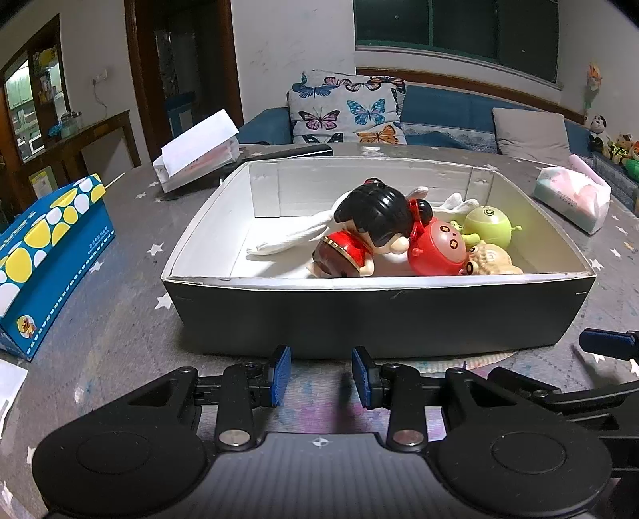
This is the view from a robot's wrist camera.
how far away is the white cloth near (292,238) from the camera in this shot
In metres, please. 0.228 metres
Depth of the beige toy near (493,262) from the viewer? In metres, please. 0.201 metres
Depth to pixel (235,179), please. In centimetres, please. 26.5 centimetres
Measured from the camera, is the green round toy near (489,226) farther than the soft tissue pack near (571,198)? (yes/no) no
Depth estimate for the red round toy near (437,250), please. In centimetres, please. 20.5 centimetres
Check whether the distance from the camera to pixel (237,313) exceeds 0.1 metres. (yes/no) yes
